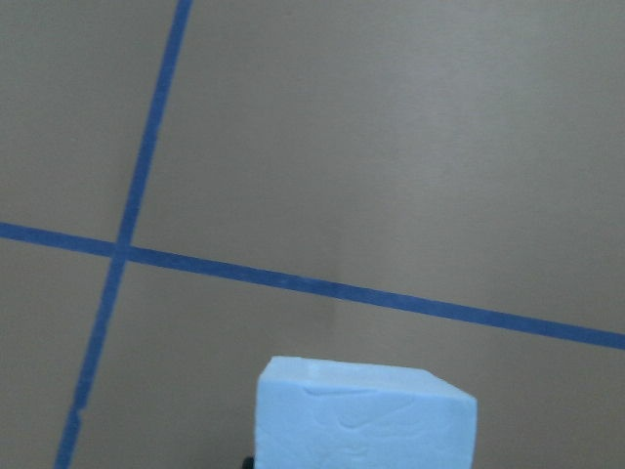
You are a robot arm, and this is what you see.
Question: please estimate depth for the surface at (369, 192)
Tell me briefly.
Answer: The surface at (369, 192) appears at a camera distance of 0.291 meters.

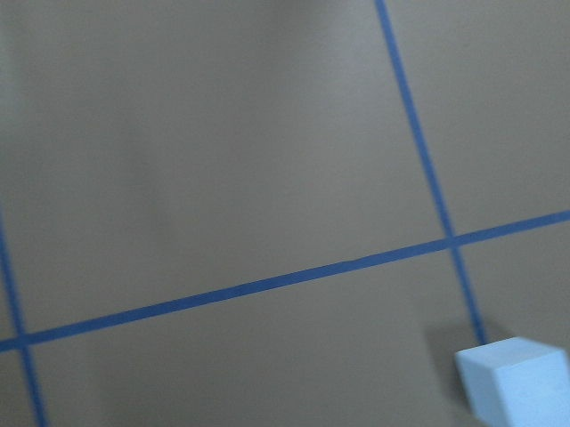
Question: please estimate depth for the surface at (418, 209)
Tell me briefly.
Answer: The surface at (418, 209) appears at a camera distance of 0.384 meters.

